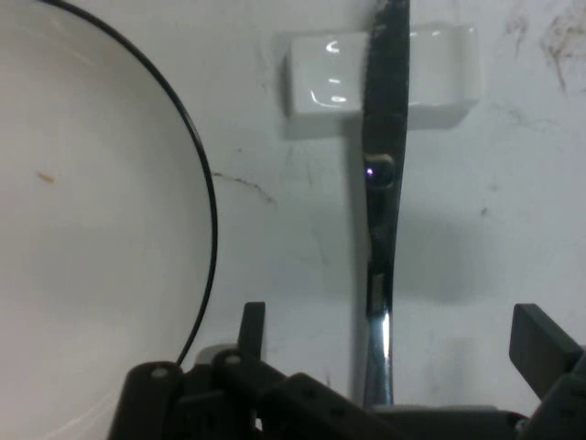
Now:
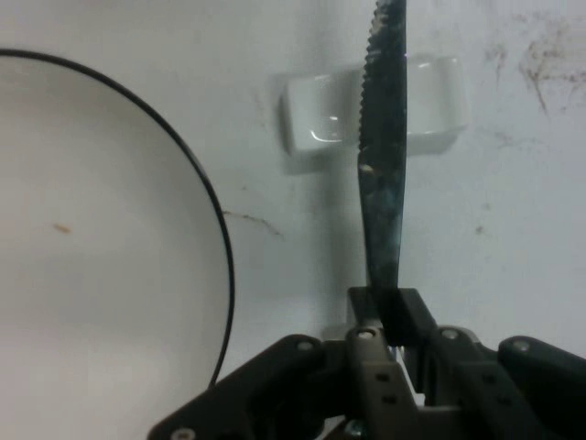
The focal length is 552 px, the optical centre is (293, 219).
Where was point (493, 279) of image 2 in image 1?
[493, 264]
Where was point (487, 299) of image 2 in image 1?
[485, 285]
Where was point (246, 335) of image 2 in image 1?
[230, 303]
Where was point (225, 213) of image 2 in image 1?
[216, 175]
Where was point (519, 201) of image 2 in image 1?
[528, 184]
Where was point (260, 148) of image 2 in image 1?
[259, 110]
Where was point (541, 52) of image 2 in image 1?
[565, 28]
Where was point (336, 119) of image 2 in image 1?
[340, 83]
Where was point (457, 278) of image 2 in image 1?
[455, 261]
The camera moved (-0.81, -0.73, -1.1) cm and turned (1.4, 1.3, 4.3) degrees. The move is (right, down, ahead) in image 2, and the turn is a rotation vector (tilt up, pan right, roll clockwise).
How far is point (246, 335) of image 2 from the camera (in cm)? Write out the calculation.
Match in image 1: (230, 303)
Lens distortion: small
Corrected for the turn = (230, 303) rotated by (-1.4, -1.3, -4.3) degrees = (224, 322)
Parallax in x = 224 − 246 = -22 px
Pixels from centre = 224 − 293 = -69 px
Depth = (focal length × move right − pixels from centre × move ahead) / parallax = (552 × (-0.81) − (-69) × (-1.1)) / (-22) = (-447.12 − 75.9) / (-22) = -523.02 / (-22) = 23.8 cm
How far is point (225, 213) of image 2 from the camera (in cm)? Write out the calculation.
Match in image 1: (216, 175)
Lens distortion: small
Corrected for the turn = (216, 175) rotated by (-1.4, -1.3, -4.3) degrees = (201, 195)
Parallax in x = 201 − 225 = -24 px
Pixels from centre = 201 − 293 = -92 px
Depth = (focal length × move right − pixels from centre × move ahead) / parallax = (552 × (-0.81) − (-92) × (-1.1)) / (-24) = (-447.12 − 101.2) / (-24) = -548.32 / (-24) = 22.8 cm
